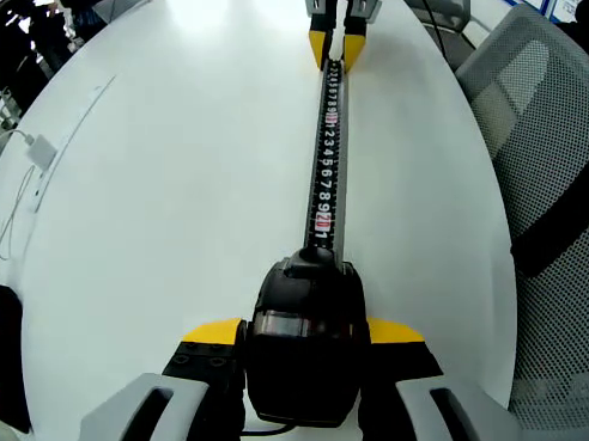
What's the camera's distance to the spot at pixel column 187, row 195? 8.4 inches
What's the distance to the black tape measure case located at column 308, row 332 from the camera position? 3.0 inches
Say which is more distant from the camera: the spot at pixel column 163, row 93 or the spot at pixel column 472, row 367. The spot at pixel column 163, row 93
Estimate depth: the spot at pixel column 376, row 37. 12.0 inches
